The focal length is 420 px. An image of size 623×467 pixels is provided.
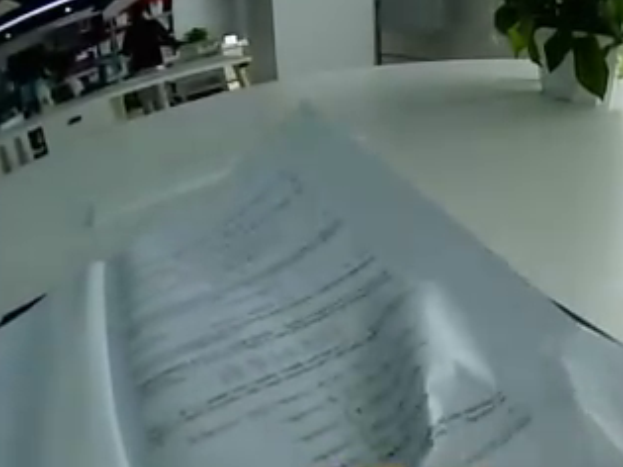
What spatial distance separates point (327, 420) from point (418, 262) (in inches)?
4.07

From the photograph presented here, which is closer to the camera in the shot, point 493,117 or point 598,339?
point 598,339

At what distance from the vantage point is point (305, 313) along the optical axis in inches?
7.42

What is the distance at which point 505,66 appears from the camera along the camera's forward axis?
1.00m

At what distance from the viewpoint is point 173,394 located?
0.506 feet

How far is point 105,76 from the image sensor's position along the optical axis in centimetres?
399.1

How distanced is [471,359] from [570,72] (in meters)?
0.61

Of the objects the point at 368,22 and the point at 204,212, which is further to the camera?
the point at 368,22

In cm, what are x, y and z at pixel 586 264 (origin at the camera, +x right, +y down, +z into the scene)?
(15.5, 1.5, 20.0)

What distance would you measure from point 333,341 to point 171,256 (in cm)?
13.2

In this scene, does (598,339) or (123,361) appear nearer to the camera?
(598,339)

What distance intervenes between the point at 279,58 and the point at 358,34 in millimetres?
611

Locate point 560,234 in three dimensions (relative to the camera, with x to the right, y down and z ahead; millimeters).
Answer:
(156, -2, 230)

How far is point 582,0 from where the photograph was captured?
0.46 meters

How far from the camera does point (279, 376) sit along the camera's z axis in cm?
15.5

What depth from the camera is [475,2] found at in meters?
2.47

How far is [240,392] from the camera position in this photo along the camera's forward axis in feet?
0.50

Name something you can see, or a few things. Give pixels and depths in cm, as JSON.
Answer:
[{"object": "page", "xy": [297, 303], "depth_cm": 19.5}]
